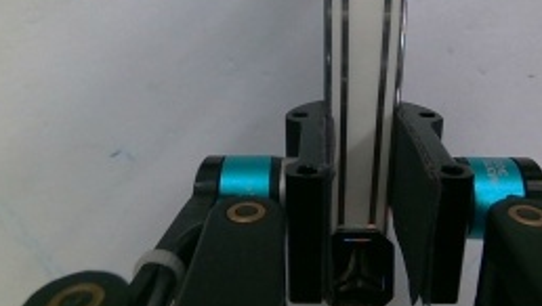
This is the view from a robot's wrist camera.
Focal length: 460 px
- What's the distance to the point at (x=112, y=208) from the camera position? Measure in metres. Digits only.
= 0.134
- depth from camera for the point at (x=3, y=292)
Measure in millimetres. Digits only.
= 138
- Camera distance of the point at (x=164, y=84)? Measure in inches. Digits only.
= 5.3
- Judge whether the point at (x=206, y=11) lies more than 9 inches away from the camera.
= no
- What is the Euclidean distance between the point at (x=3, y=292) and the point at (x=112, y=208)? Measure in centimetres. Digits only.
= 3.9
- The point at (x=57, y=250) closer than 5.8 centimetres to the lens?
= no
